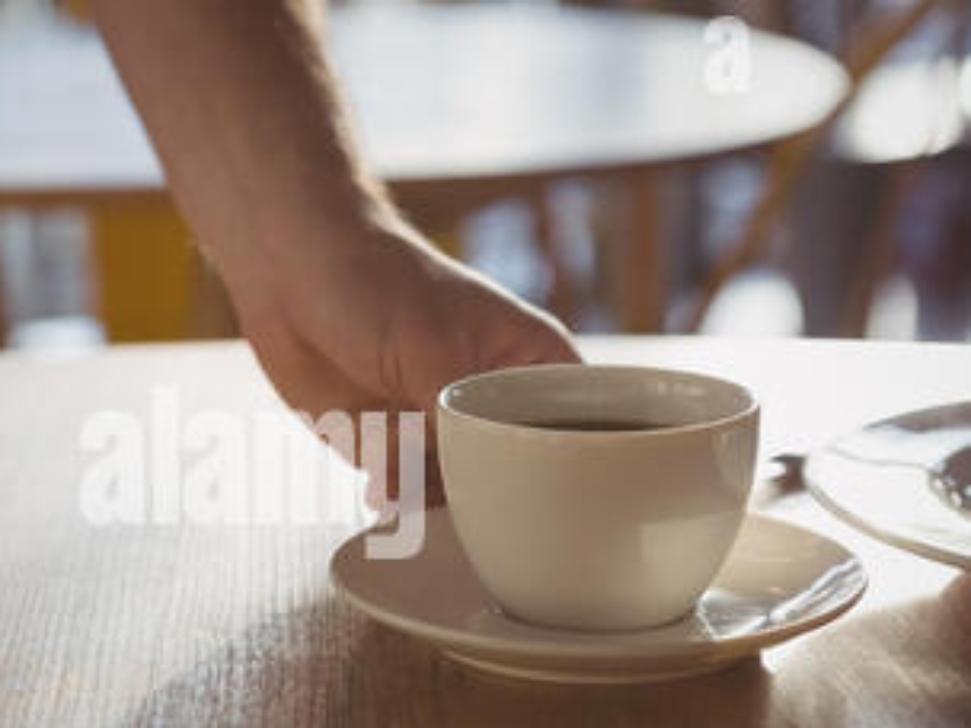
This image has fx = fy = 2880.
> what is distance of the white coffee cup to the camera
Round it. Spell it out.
Eighty-four centimetres.
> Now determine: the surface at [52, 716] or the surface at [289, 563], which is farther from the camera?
The surface at [289, 563].
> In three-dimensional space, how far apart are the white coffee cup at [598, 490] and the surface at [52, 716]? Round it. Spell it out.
Eighteen centimetres.
